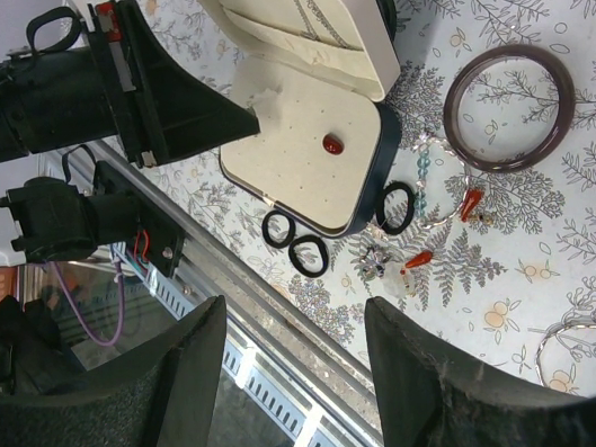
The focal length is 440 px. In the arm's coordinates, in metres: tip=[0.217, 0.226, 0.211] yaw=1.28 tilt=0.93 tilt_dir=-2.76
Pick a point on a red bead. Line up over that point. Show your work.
Red bead: at (330, 142)
Spot straight below the gripper: (487, 230)
Error right in the picture ≈ -0.104 m
Error up in the picture ≈ 0.061 m
Picture right, in the arm's axes = (cos(yaw), sin(yaw)) = (cos(1.28), sin(1.28)) = (0.287, 0.958)
Picture up, in the arm's axes = (-sin(yaw), cos(yaw)) = (-0.958, 0.287)
Move = error right · picture right + error up · picture up = -0.104 · (0.287, 0.958) + 0.061 · (-0.958, 0.287) = (-0.088, -0.082) m
Goal = tip + move = (0.217, 0.226) + (-0.088, -0.082) = (0.129, 0.144) m
Length of the move = √((-0.088)² + (-0.082)²) = 0.120 m
Lined up to begin with (within 0.02 m)? 0.120 ≥ 0.02, so no
